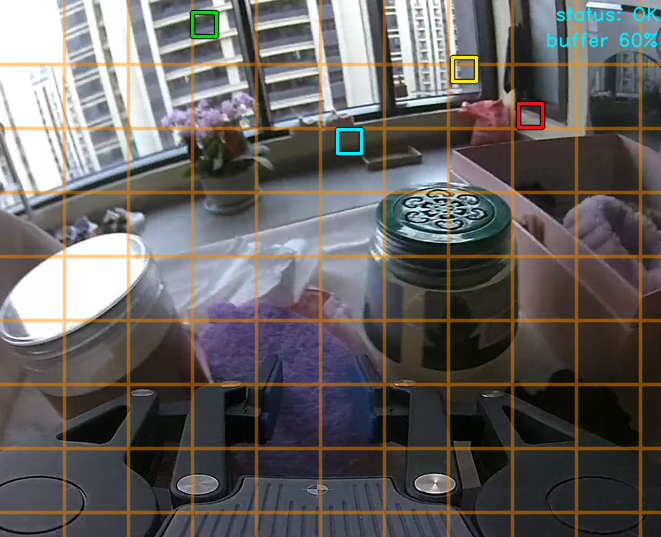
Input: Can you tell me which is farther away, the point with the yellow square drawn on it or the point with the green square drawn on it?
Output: point with the yellow square drawn on it
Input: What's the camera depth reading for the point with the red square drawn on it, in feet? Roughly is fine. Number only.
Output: 7
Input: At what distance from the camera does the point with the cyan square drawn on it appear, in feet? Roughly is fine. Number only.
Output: 7
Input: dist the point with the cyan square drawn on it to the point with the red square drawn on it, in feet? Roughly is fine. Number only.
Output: 4
